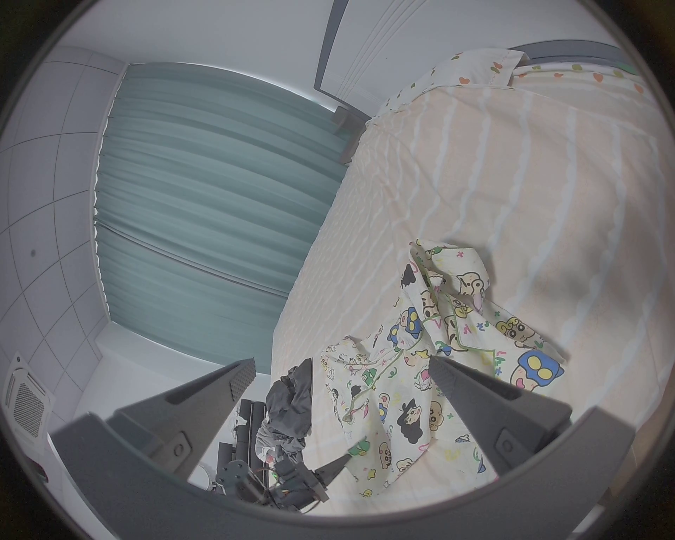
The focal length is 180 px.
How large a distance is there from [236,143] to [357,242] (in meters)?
1.358

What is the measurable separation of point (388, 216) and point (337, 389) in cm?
46.9

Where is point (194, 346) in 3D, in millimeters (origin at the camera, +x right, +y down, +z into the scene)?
(-1960, 1048, 1984)

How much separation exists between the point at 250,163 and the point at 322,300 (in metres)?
1.264

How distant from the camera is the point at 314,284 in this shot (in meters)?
0.958

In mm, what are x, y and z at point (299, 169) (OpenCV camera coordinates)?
(-312, -827, 1364)

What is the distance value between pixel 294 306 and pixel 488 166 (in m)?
1.192

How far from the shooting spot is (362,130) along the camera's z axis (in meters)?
1.069

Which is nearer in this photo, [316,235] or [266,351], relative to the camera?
[316,235]

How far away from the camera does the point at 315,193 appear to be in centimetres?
148.4

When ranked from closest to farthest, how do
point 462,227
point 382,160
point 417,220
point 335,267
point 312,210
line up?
point 462,227 < point 417,220 < point 382,160 < point 335,267 < point 312,210

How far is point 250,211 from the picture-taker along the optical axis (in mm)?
1431

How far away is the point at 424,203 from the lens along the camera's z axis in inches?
14.35

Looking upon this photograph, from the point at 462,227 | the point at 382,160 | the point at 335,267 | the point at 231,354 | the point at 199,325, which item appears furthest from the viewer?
the point at 231,354

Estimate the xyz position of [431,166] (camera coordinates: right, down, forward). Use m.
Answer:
(0.193, -0.211, 0.314)

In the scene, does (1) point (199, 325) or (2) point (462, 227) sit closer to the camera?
(2) point (462, 227)

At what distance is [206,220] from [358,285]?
155.8 cm

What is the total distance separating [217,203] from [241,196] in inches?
9.11

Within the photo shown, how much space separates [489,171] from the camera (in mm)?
217

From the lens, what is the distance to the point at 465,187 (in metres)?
0.260

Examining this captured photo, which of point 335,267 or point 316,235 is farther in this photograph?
point 316,235

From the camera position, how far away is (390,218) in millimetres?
461

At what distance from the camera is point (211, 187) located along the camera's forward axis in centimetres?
125.6
